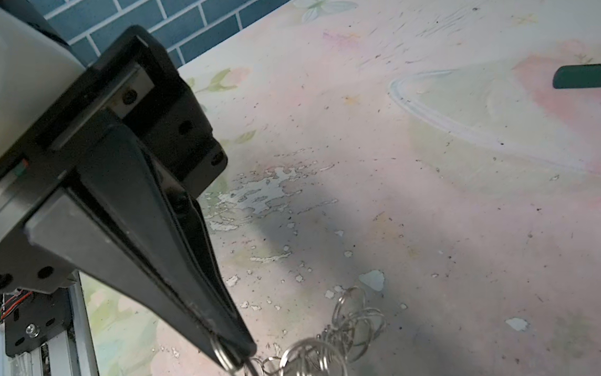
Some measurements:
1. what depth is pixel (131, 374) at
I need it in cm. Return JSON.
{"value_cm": 28.0}
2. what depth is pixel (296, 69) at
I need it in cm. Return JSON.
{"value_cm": 53.4}
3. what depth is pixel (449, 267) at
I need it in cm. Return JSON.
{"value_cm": 30.5}
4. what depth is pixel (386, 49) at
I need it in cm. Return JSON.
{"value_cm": 52.0}
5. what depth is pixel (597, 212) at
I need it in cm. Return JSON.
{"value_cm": 31.9}
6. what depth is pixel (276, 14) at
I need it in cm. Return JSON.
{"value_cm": 65.1}
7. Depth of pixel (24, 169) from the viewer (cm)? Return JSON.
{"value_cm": 10.8}
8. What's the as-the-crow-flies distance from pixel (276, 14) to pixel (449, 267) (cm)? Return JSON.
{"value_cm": 50.7}
